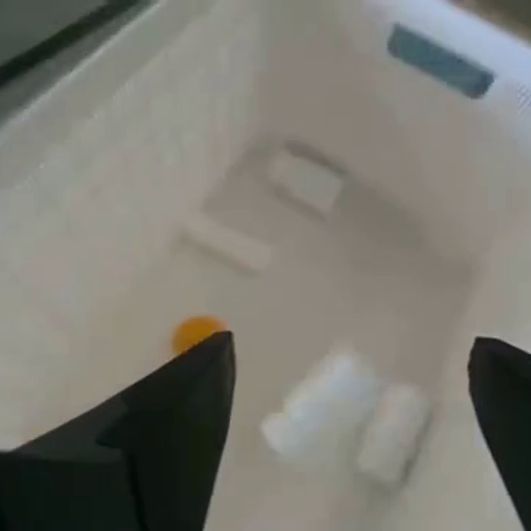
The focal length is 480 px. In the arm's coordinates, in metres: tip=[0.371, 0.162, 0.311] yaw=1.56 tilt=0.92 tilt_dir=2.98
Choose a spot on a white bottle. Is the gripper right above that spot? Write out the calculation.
White bottle: at (347, 413)
Going straight down, the gripper lands at: (249, 499)
Offset right in the image ≈ 0.076 m
Offset up in the image ≈ 0.066 m
Image right, in the arm's axes = (cos(yaw), sin(yaw)) = (cos(1.56), sin(1.56)) = (0.011, 1.000)
Image up, in the arm's axes = (-sin(yaw), cos(yaw)) = (-1.000, 0.011)
Move = offset right · image right + offset up · image up = 0.076 · (0.011, 1.000) + 0.066 · (-1.000, 0.011) = (-0.065, 0.077) m
Target = tip + move = (0.371, 0.162) + (-0.065, 0.077) = (0.306, 0.239) m
Distance to move = √((-0.065)² + 0.077²) = 0.101 m
Lined up (within 0.02 m)? 0.101 ≥ 0.02, so no
